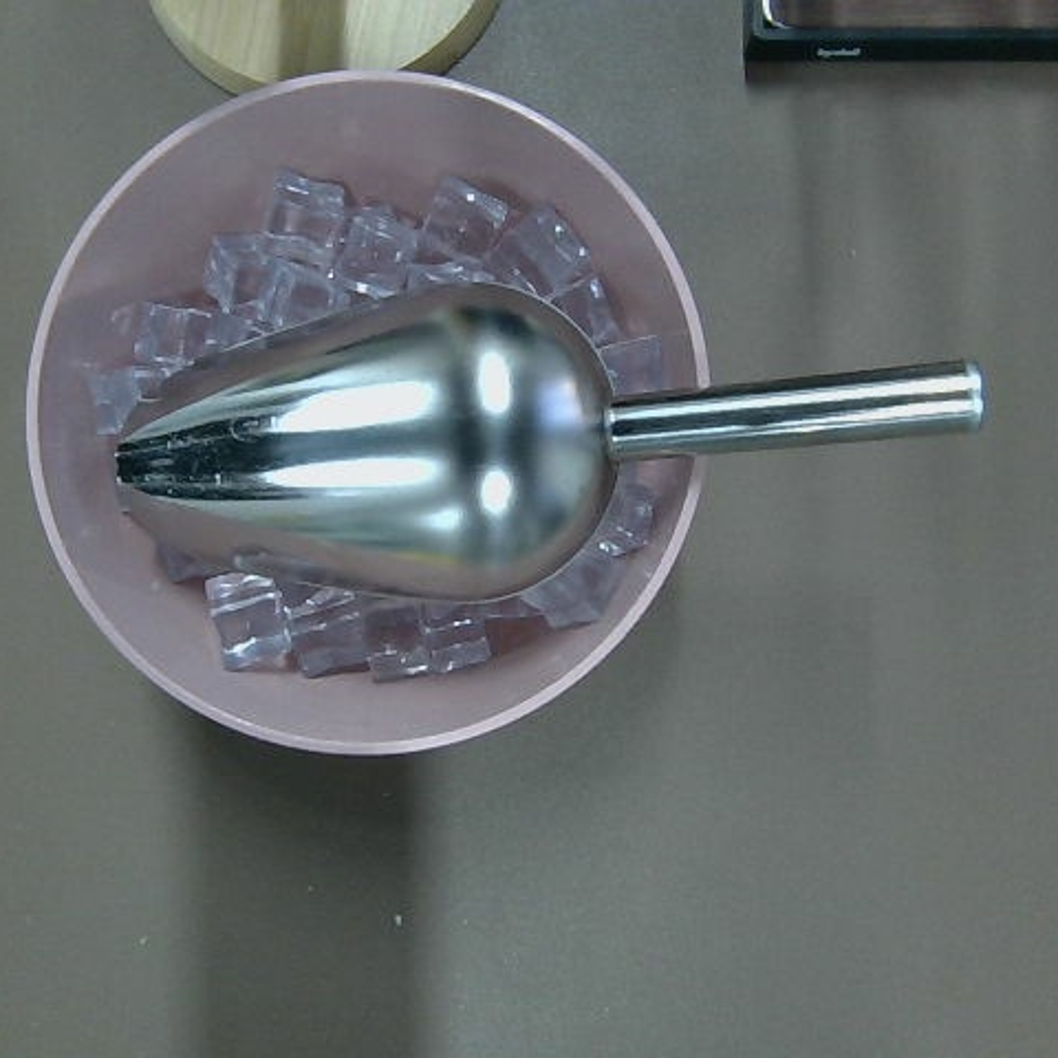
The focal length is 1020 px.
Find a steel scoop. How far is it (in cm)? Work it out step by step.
Pixel: (378, 441)
Edges: (525, 594), (566, 315)
Size in the image = √((566 - 525)² + (594 - 315)²) = 282 px
Real size ≈ 8.1 cm
Distance from the camera = focal length × real size / size in the image = 1020 × 8.1 / 282 = 29.3 cm
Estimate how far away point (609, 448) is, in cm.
27.8
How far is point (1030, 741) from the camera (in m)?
0.374
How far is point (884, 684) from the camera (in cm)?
37.8
